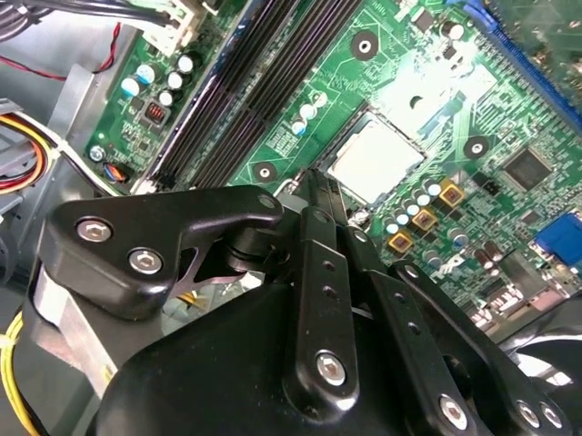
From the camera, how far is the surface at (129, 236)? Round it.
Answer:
8 cm.
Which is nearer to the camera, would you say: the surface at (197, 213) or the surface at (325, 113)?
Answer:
The surface at (197, 213).
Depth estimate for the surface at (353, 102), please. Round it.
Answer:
17 cm.
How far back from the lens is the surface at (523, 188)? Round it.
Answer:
19 cm.
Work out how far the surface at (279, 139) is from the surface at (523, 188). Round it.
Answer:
13 cm.
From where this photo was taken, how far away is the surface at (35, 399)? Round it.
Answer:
18 cm.
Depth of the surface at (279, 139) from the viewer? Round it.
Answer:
18 cm.
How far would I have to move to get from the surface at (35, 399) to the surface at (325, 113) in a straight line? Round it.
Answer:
21 cm.
